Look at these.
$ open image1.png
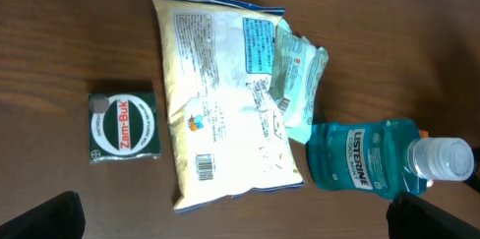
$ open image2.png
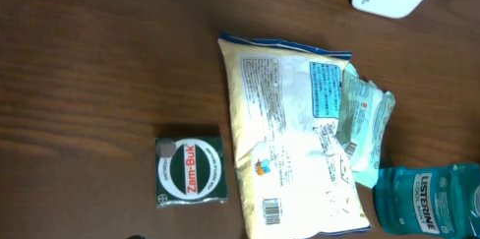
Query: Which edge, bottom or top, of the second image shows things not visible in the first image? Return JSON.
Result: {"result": "top"}
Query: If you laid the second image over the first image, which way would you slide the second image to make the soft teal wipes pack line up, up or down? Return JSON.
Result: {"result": "up"}
